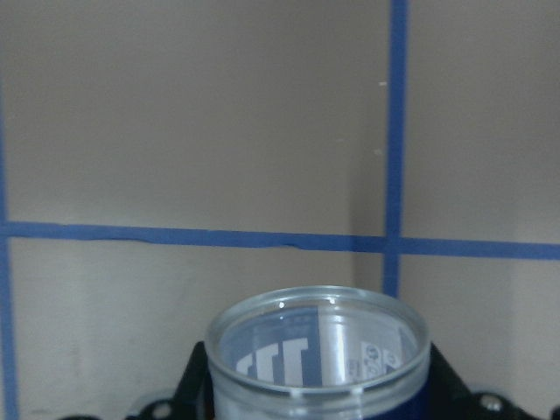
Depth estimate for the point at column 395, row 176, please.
23.3 cm
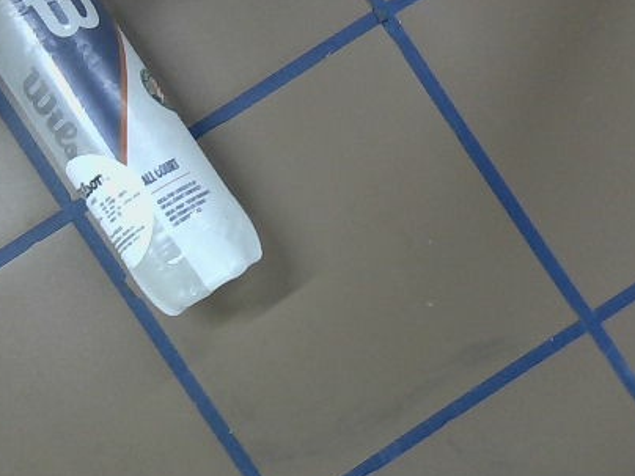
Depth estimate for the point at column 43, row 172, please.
46.7 cm
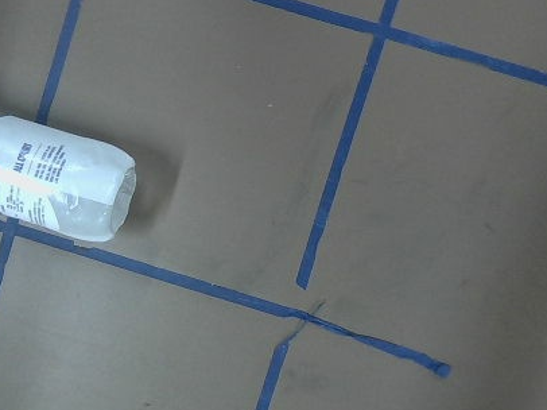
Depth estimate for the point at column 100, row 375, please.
51.5 cm
